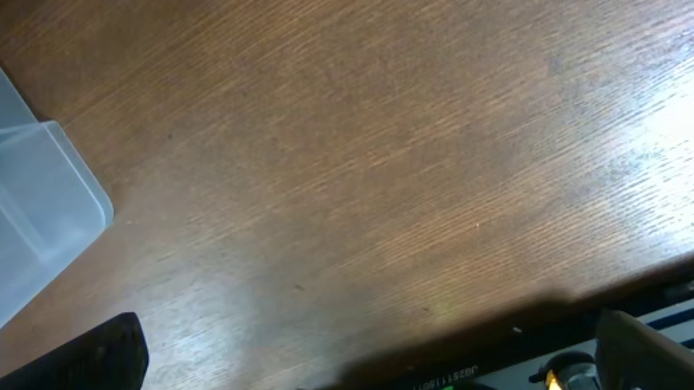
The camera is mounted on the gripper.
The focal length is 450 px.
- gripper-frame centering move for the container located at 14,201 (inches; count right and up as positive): -9.0, -2.7
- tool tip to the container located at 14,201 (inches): 11.9
